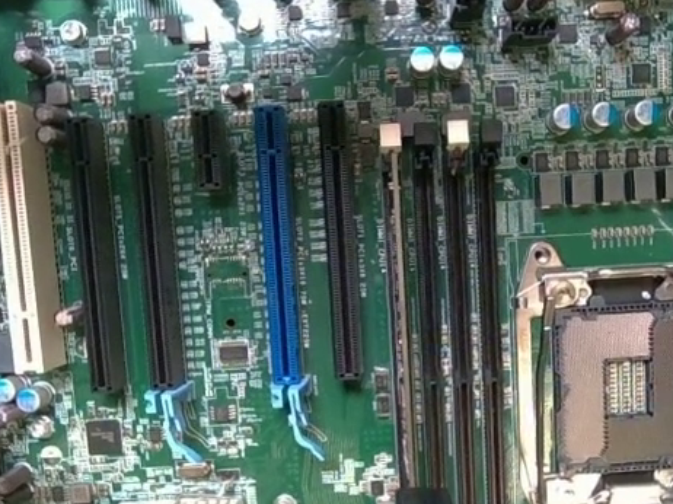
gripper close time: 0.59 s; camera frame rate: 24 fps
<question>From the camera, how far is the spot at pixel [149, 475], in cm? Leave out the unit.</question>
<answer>20.2</answer>
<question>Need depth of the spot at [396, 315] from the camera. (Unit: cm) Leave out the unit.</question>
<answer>19.4</answer>
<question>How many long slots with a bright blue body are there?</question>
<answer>Just one</answer>
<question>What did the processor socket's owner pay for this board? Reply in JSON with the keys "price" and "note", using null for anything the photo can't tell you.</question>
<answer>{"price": null, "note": "The photo can't show what was paid for the board."}</answer>
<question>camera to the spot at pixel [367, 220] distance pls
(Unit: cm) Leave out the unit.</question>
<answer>19.6</answer>
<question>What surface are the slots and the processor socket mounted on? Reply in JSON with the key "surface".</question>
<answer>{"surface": "green circuit board"}</answer>
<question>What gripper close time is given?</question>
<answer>The gripper close time is 0.59 s.</answer>
